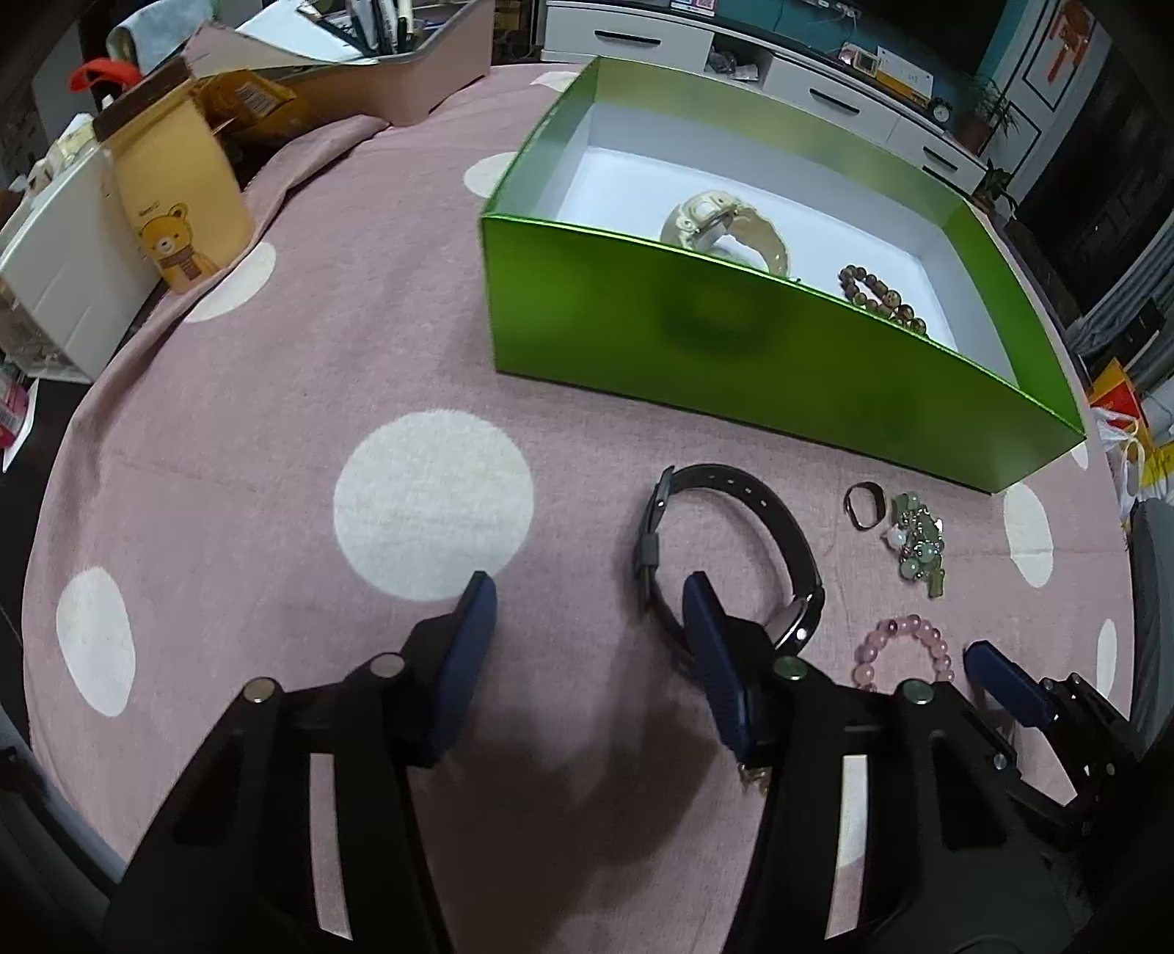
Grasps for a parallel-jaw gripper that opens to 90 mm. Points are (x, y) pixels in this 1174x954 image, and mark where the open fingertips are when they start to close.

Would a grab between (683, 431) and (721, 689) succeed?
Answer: No

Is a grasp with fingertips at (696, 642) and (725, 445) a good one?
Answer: No

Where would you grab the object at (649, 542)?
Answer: [[583, 576], [821, 551]]

